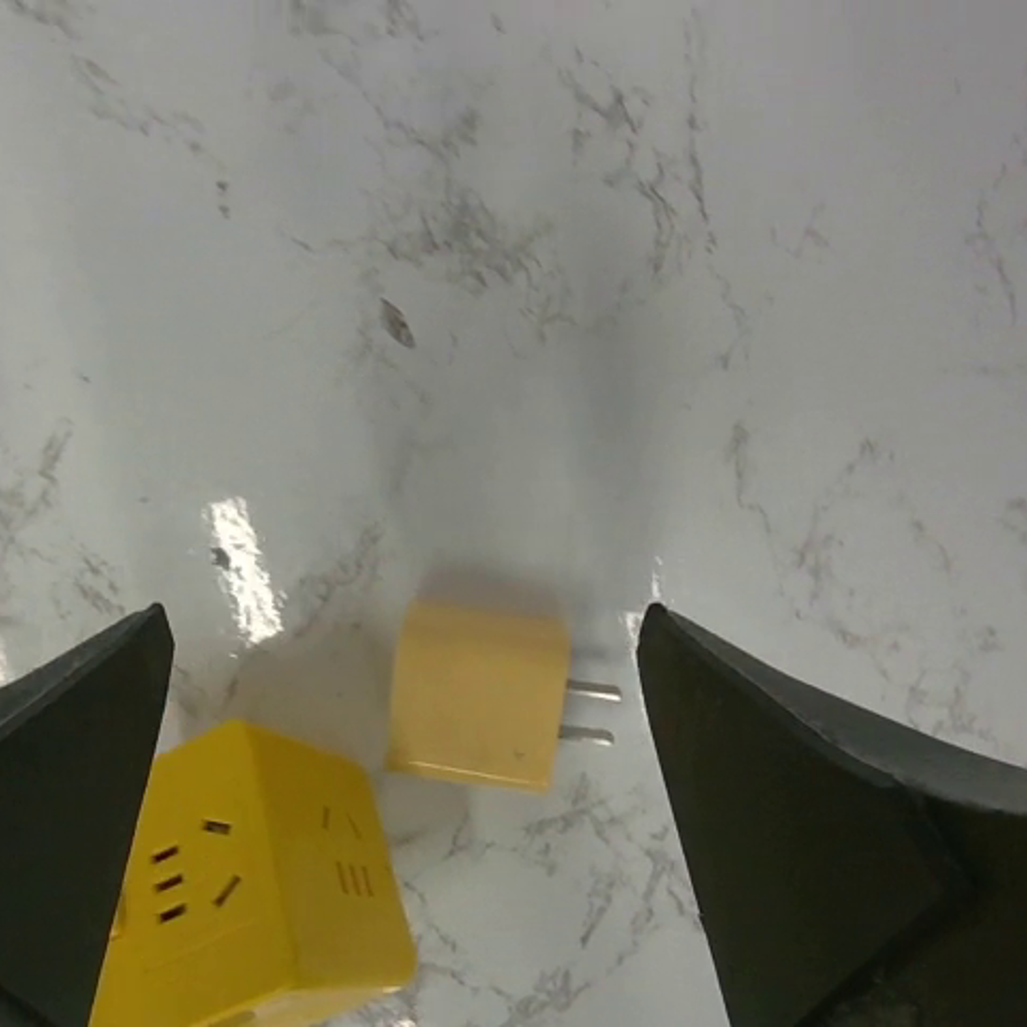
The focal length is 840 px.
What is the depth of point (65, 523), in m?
0.238
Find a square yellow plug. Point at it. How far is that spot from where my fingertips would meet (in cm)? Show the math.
Where the fingertips would meet: at (402, 632), depth ≈ 14.9 cm
Square yellow plug: at (482, 675), depth ≈ 20.1 cm
Forward = object depth - fingertip depth = 20.1 - 14.9 = 5.2 cm
Right of the fingertips ≈ 1.8 cm
Down from the fingertips ≈ 1.8 cm
Distance = √(forward² + right² + down²) = √(5.2² + 1.8² + 1.8²) = 5.8 cm
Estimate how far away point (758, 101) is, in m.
0.197
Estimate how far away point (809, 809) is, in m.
0.087
